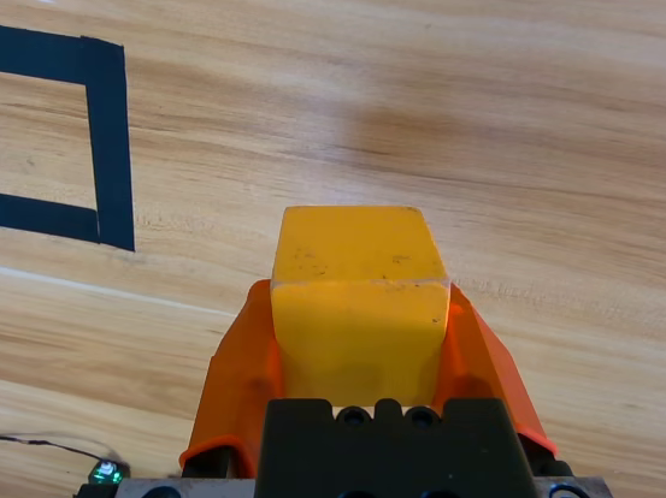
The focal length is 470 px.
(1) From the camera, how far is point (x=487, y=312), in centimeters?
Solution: about 24.1 cm
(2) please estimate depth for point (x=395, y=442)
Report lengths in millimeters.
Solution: about 73 mm
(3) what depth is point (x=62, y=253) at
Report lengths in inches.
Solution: about 10.3 in
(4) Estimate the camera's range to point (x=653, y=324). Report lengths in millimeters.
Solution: about 231 mm
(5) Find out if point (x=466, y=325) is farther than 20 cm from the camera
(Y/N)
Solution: N
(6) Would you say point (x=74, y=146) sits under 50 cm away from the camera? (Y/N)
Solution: Y
